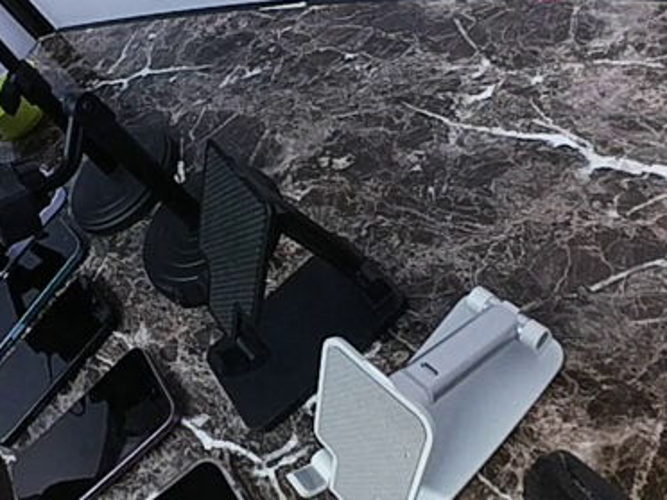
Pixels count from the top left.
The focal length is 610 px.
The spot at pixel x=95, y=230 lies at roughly 49 cm from the camera.
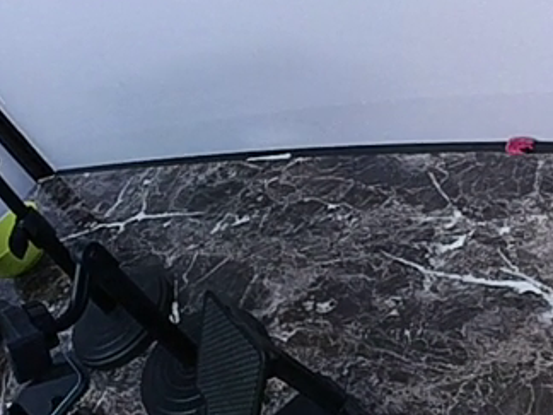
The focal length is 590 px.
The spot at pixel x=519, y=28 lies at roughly 41 cm from the camera.
